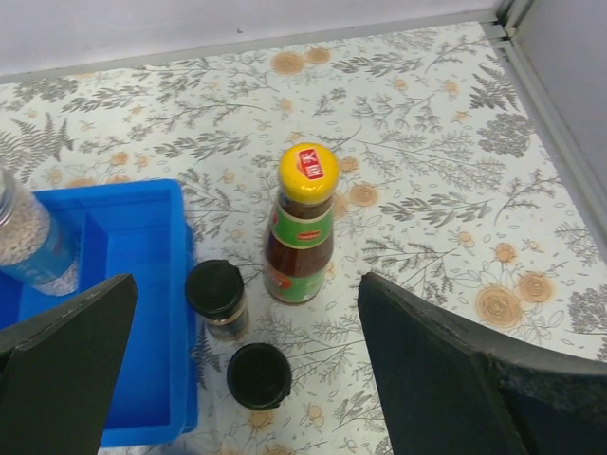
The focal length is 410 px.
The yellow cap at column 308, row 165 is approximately 0.031 meters in width.
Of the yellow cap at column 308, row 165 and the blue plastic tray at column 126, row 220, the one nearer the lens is the yellow cap.
